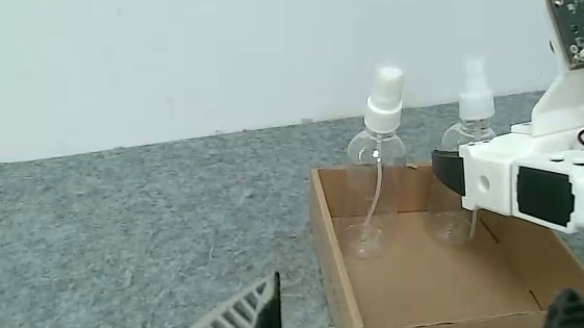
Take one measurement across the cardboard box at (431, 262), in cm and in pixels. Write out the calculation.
Physical size ≈ 17.7 cm
Endpoints: (322, 272), (570, 251)
Apparent size = √((570 - 322)² + (272 - 251)²) = 249 px
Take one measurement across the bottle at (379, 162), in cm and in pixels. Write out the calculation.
Physical size ≈ 4.5 cm
Endpoints: (347, 160), (405, 164)
Apparent size = √((405 - 347)² + (164 - 160)²) = 58 px
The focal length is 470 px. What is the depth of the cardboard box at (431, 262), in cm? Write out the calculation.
Distance from the camera = focal length × physical size / apparent size = 470 × 17.7 / 249 = 33.4 cm
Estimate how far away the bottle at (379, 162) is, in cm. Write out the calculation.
Distance from the camera = focal length × physical size / apparent size = 470 × 4.5 / 58 = 36.5 cm
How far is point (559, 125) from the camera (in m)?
0.306
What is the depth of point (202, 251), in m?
0.389
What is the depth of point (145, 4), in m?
0.454
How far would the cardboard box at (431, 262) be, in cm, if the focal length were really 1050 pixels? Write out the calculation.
Distance from the camera = focal length × physical size / apparent size = 1050 × 17.7 / 249 = 74.6 cm
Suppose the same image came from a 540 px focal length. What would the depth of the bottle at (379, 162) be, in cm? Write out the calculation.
Distance from the camera = focal length × physical size / apparent size = 540 × 4.5 / 58 = 41.9 cm
